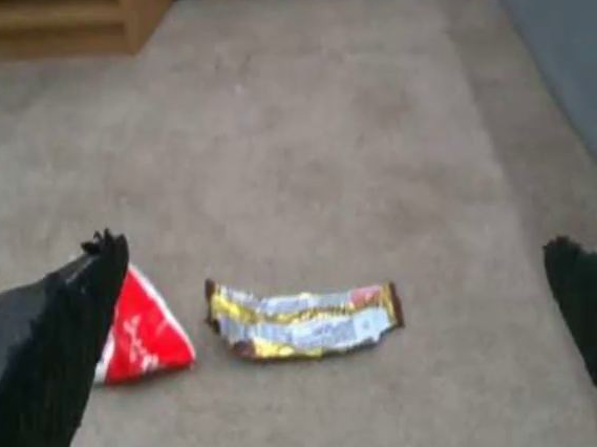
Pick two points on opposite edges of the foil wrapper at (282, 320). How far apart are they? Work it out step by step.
True size ≈ 19.3 cm
Edge pixels: (209, 320), (402, 321)
Size in the image = √((402 − 209)² + (321 − 320)²) = 193 px
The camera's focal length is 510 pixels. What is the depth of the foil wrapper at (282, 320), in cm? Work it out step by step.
Depth = focal length × true size ÷ size in the image = 510 × 19.3 ÷ 193 = 51.0 cm
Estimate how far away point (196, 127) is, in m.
0.847
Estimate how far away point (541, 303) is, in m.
0.526
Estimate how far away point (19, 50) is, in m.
1.107
